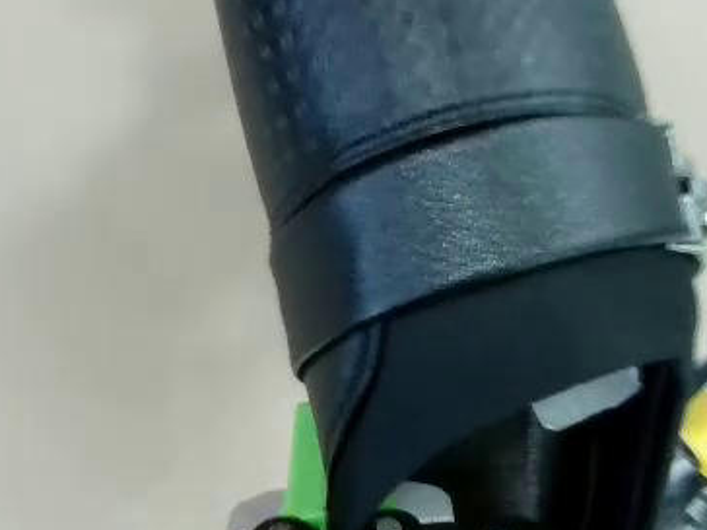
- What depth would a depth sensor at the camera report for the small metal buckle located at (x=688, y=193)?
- Depth: 0.10 meters.
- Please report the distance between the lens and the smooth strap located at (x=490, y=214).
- 0.09 meters.
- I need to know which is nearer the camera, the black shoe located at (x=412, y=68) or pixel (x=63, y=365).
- The black shoe located at (x=412, y=68).
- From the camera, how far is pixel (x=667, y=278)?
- About 0.10 meters from the camera.
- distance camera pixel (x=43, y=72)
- Roughly 0.24 meters from the viewpoint.
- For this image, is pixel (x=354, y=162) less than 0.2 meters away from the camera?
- yes
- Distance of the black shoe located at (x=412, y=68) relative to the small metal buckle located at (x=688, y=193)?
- Roughly 0.05 meters in a straight line.
